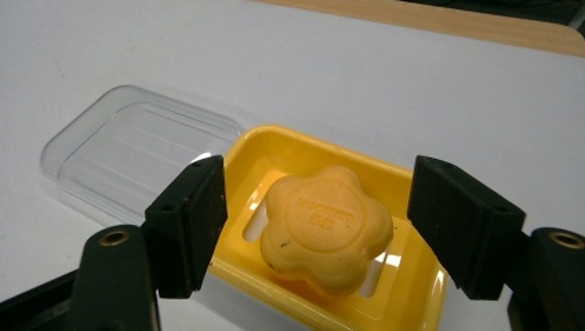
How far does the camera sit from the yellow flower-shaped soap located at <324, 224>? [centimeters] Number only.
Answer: 13.7
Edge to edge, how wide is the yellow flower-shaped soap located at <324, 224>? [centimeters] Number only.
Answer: 6.1
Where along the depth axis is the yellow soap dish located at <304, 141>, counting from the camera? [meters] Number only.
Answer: 0.179
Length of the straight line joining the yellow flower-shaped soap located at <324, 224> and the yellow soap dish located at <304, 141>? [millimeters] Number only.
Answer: 60
